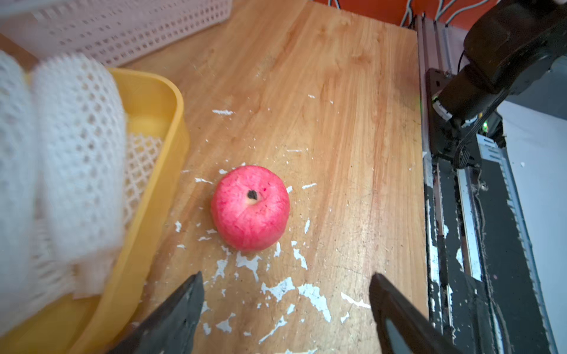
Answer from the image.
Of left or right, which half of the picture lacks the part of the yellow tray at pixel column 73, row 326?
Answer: Right
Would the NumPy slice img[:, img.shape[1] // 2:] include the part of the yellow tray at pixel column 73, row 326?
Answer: No
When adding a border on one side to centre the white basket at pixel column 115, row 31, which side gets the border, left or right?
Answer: Left
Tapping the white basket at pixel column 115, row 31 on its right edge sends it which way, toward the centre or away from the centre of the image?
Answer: Away from the centre
